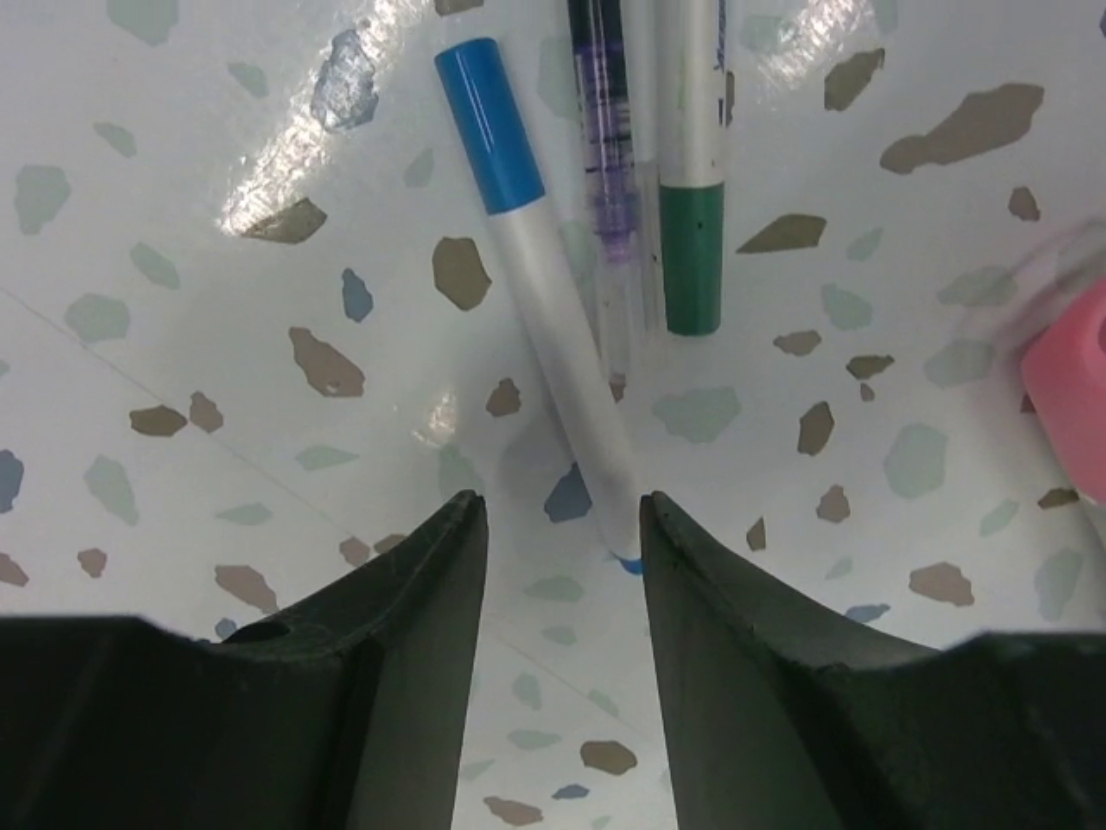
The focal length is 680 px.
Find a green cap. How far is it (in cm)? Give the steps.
Location: (693, 211)
Opposite edges: (691, 189), (691, 334)
Span in the image = 334 - 189 = 145 px
Actual span: about 3.0 cm
Distance = focal length * actual span / span in the image = 680 * 3.0 / 145 = 14.1 cm
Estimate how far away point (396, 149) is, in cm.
13.8
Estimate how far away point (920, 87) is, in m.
0.131
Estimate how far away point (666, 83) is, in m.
0.131
